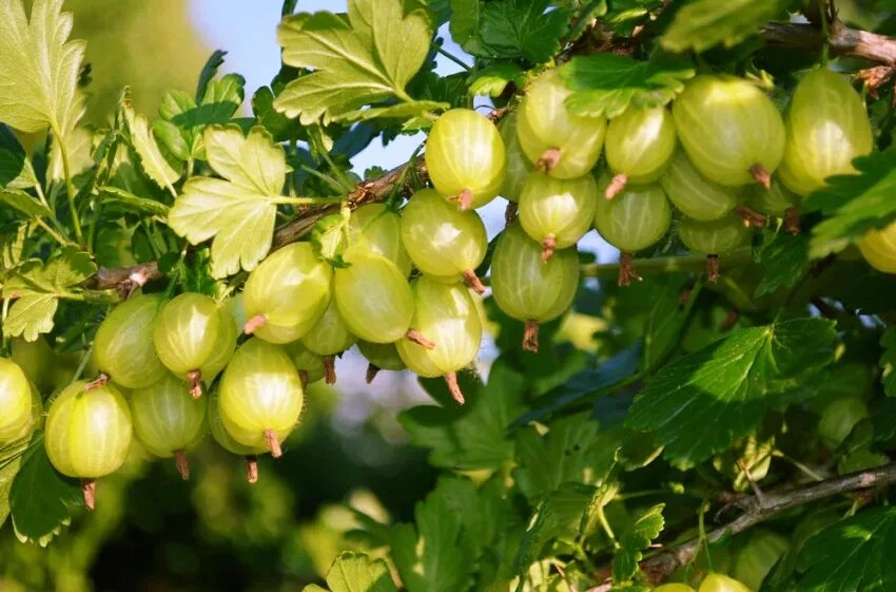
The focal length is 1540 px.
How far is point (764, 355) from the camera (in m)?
0.32
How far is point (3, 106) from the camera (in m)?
0.35
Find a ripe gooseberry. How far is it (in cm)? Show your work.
Pixel: (88, 434)
Opposite edges: (88, 509), (90, 385)
Size in the image = √((90 − 88)² + (509 − 385)²) = 124 px
Actual size ≈ 2.6 cm
Depth = focal length × actual size / size in the image = 1540 × 2.6 / 124 = 32.3 cm
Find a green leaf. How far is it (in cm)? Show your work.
Pixel: (727, 386)
Opposite edges: (639, 431), (833, 325)
Size in the image = √((833 − 639)² + (431 − 325)²) = 221 px
Actual size ≈ 4.5 cm
Depth = focal length × actual size / size in the image = 1540 × 4.5 / 221 = 31.4 cm
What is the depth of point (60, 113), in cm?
35.8
